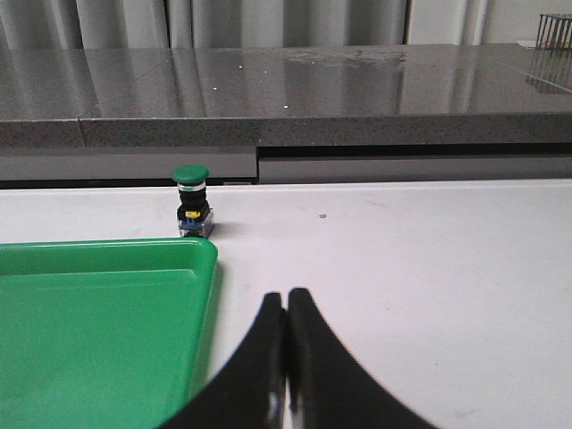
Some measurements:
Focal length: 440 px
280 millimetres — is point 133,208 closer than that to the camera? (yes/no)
no
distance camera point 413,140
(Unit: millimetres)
575 millimetres
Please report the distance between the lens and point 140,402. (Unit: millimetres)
300 millimetres
